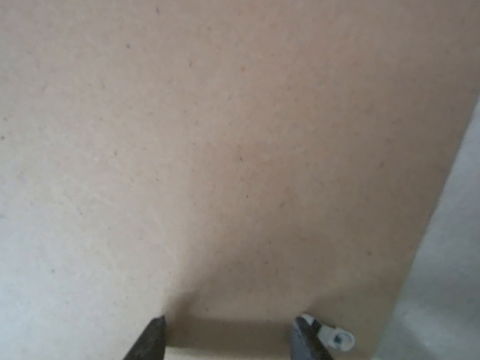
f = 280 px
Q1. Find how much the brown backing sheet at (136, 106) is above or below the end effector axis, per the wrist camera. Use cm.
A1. up by 6.8

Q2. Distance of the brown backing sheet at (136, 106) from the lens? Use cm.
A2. 8.6

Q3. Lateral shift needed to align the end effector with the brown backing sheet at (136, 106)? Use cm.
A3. left by 2.7

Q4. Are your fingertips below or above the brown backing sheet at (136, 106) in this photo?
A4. below

